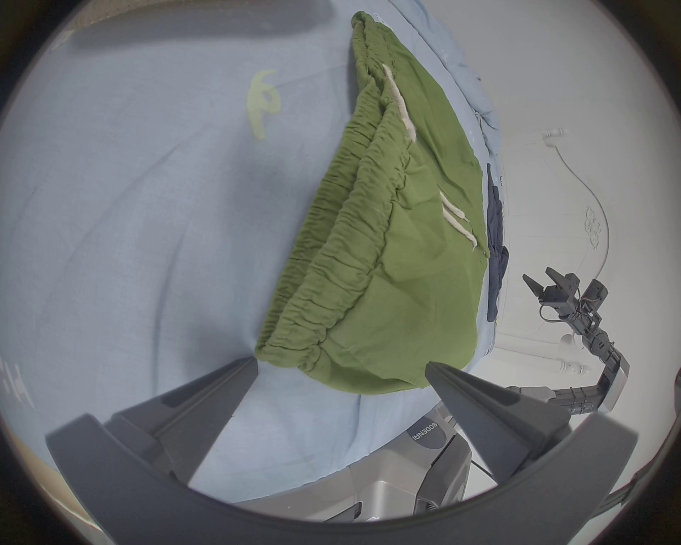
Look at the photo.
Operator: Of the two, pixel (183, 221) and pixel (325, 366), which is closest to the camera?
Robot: pixel (183, 221)
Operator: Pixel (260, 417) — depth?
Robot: 85 mm
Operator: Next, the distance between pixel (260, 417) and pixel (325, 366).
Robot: 51 mm
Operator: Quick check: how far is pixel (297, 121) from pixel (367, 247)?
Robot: 87 mm
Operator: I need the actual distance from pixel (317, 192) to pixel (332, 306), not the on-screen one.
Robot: 62 mm
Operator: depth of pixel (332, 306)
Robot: 89 mm
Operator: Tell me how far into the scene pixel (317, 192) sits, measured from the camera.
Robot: 97 mm
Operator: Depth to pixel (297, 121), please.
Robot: 90 mm
